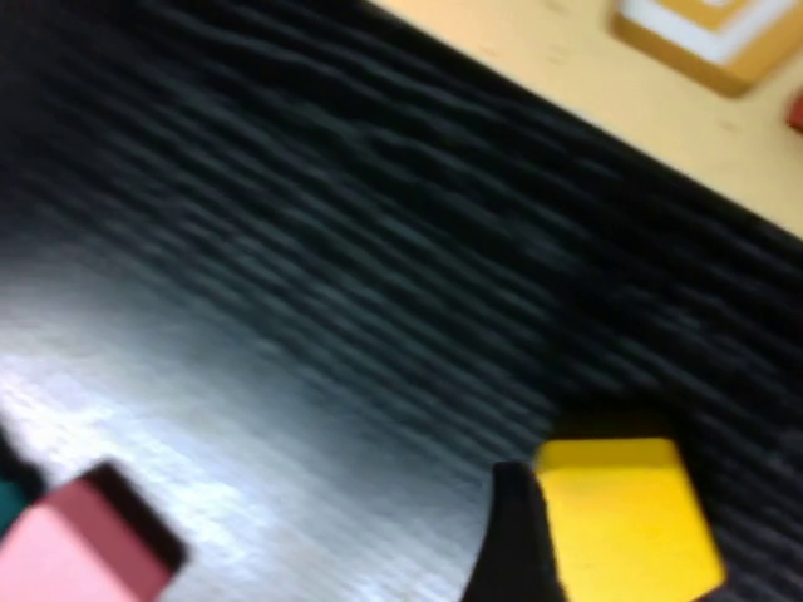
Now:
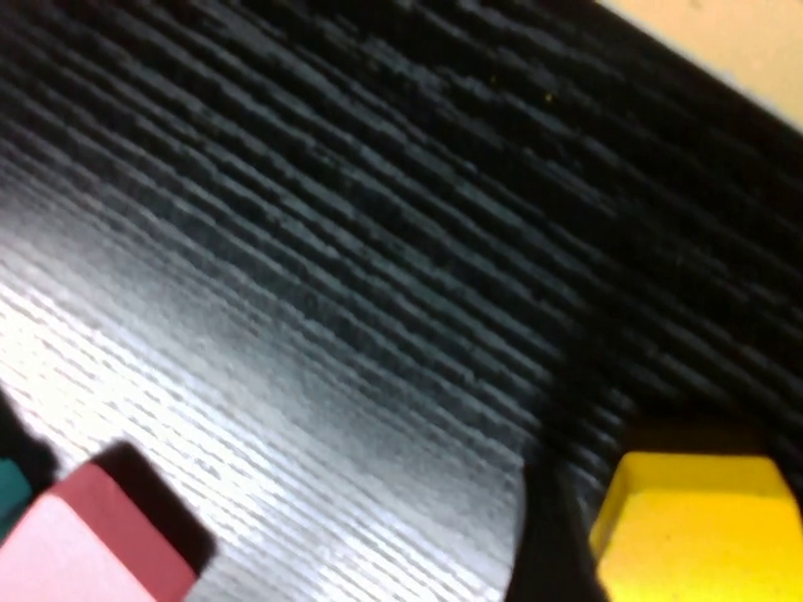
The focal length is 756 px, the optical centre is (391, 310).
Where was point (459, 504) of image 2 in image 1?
[398, 496]
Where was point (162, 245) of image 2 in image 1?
[135, 281]
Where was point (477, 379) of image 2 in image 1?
[408, 384]
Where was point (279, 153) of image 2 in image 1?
[230, 200]
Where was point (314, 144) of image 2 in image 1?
[259, 192]
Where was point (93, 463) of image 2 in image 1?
[81, 477]
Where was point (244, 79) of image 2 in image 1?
[199, 142]
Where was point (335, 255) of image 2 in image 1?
[281, 283]
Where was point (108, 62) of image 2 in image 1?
[88, 132]
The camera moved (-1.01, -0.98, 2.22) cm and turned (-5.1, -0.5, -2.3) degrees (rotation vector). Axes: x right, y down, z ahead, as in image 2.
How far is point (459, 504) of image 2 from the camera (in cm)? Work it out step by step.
Match in image 1: (398, 496)
Lens distortion: small
With the camera's turn undone = (398, 496) rotated by (5.1, 0.5, 2.3) degrees = (398, 426)
Shift in y = 426 − 504 = -78 px
Pixels from centre = 426 − 310 = 116 px
Depth = (focal length × move down − pixels from centre × move ahead) ÷ shift = (756 × (-0.98) − 116 × 2.22) ÷ (-78) = (-740.88 − 257.52) ÷ (-78) = -998.4 ÷ (-78) = 12.8 cm
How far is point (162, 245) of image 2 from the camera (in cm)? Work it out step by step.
Match in image 1: (135, 281)
Lens distortion: small
With the camera's turn undone = (135, 281) rotated by (5.1, 0.5, 2.3) degrees = (143, 203)
Shift in y = 203 − 245 = -42 px
Pixels from centre = 203 − 310 = -107 px
Depth = (focal length × move down − pixels from centre × move ahead) ÷ shift = (756 × (-0.98) − (-107) × 2.22) ÷ (-42) = (-740.88 − (-237.54)) ÷ (-42) = -503.34 ÷ (-42) = 12.0 cm
